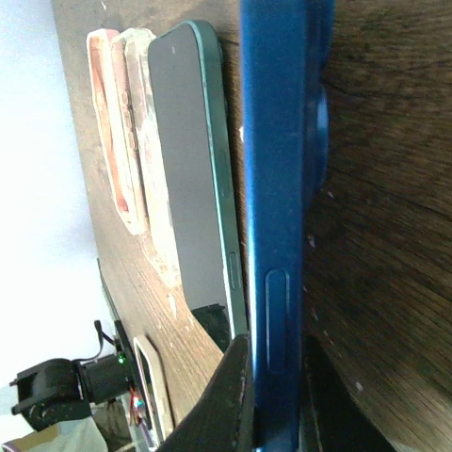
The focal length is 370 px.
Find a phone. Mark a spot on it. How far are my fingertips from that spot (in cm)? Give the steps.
Where the fingertips would meet: pixel (285, 358), depth: about 9.5 cm
Phone: pixel (184, 56), depth: about 13.9 cm
Ahead = object depth - fingertip depth = 13.9 - 9.5 = 4.4 cm
Right of the fingertips: about -3.8 cm
Down from the fingertips: about -9.9 cm
Straight-line distance = sqrt(ahead^2 + right^2 + down^2) = sqrt(4.4^2 + (-3.8)^2 + (-9.9)^2) = 11.5 cm
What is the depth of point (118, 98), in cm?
26.7
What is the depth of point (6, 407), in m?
0.490
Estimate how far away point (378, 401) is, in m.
0.102
